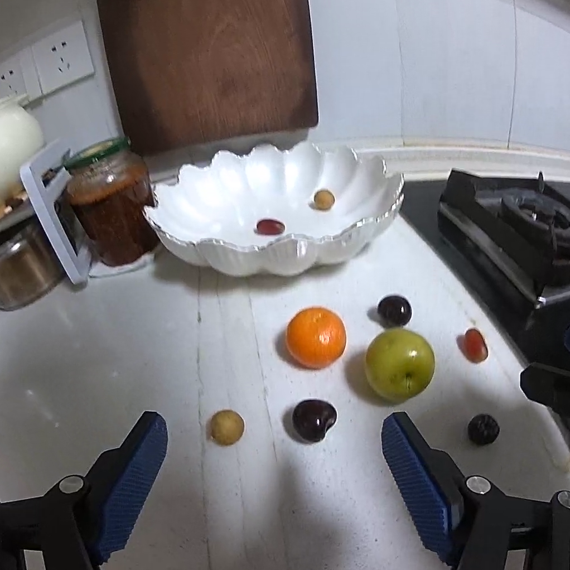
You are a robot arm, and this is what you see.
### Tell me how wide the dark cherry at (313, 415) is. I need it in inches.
I'd put it at 1.0 inches.

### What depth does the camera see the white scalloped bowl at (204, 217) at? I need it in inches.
I'd estimate 16.5 inches.

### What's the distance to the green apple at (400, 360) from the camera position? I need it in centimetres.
Looks like 20.3 centimetres.

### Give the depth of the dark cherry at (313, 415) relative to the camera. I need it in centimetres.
The camera is 20.6 centimetres from the dark cherry at (313, 415).

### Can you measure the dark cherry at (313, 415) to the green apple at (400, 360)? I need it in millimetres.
They're about 64 millimetres apart.

